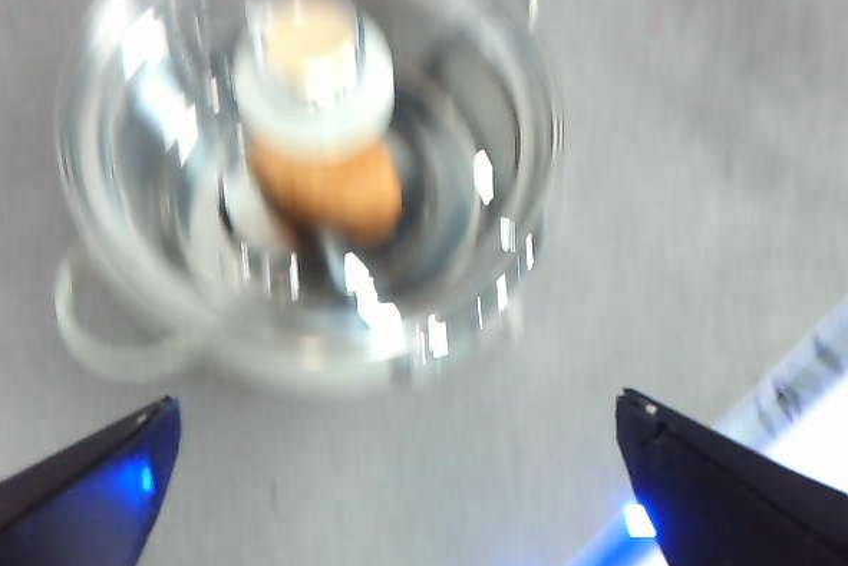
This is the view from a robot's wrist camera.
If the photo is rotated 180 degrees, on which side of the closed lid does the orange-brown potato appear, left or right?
Right

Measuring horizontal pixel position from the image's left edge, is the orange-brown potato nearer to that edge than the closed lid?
Yes

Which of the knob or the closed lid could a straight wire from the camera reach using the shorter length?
The knob

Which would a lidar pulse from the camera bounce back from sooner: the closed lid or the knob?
The knob

